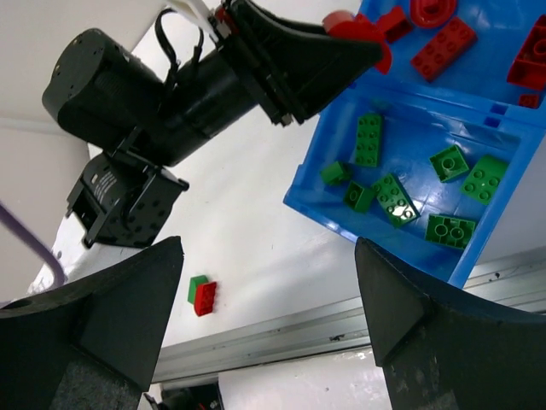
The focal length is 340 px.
When the red lego at pixel (x=455, y=38) and the green lego at pixel (x=480, y=185) are compared, the object farther from the robot's fingertips is the red lego.
For the red lego at pixel (x=455, y=38) versus the green brick at pixel (x=448, y=231) in the camera frame, the vertical direction is up.
In image coordinates, the gripper lies on the following side of the green brick at pixel (x=448, y=231): left.
